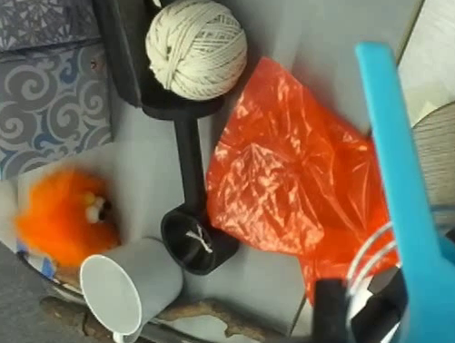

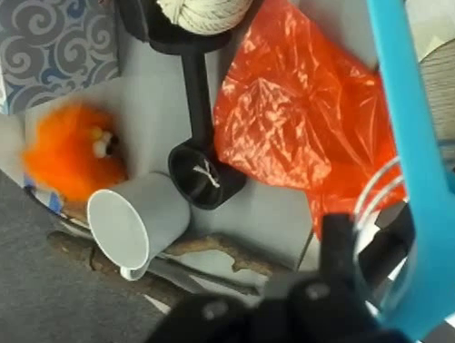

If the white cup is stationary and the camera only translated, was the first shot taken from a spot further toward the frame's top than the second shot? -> yes
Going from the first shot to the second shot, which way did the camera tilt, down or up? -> down
